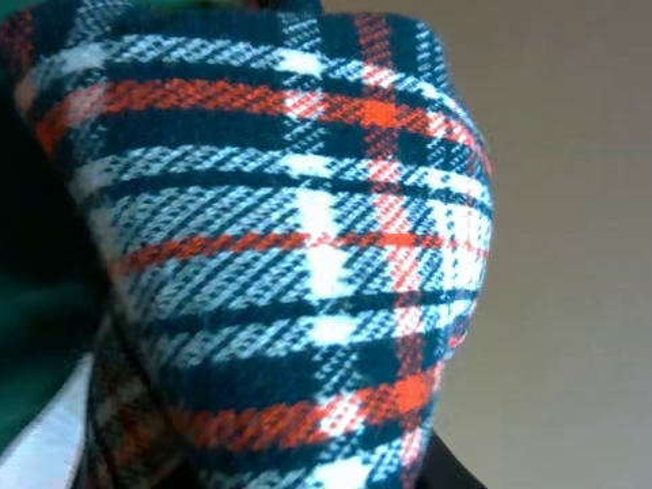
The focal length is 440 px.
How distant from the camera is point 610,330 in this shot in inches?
13.89

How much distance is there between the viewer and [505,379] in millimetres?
429

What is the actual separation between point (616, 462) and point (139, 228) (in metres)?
0.505

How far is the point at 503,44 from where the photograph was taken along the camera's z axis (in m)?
0.284

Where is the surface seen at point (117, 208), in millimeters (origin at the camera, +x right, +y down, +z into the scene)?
(-30, -5, 63)

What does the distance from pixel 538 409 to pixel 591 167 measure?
0.820 feet

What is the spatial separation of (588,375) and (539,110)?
237 millimetres

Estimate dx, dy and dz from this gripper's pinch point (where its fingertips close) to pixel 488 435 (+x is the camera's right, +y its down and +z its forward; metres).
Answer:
(0.183, 0.180, 0.396)

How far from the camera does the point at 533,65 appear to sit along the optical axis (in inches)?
11.18

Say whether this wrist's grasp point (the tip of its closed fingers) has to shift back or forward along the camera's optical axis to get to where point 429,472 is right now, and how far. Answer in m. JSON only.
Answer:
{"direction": "back", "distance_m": 0.036}

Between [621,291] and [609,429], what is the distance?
5.87 inches

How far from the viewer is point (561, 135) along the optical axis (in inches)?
11.74

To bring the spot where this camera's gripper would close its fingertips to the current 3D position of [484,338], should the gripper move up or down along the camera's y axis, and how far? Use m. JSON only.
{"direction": "down", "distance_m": 0.056}

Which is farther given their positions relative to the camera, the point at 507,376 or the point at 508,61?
the point at 507,376

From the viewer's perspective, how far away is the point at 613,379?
1.219 ft

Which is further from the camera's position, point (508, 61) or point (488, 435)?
point (488, 435)

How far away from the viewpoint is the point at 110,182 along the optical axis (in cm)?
6.4

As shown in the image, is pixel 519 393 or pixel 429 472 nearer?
pixel 429 472

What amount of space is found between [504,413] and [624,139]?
0.298 meters

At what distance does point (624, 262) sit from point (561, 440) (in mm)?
211

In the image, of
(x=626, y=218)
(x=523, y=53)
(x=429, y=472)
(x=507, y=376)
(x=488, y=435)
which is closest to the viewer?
(x=429, y=472)

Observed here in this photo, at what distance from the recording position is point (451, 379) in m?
0.476

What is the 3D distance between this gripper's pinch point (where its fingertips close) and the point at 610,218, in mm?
305

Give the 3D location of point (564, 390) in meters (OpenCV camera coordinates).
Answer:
(0.218, 0.134, 0.401)

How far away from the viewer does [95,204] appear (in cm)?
6.5

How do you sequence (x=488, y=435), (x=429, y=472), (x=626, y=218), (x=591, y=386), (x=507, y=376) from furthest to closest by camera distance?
(x=488, y=435)
(x=507, y=376)
(x=591, y=386)
(x=626, y=218)
(x=429, y=472)

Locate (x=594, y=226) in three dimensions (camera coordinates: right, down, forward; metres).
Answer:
(0.196, -0.013, 0.320)
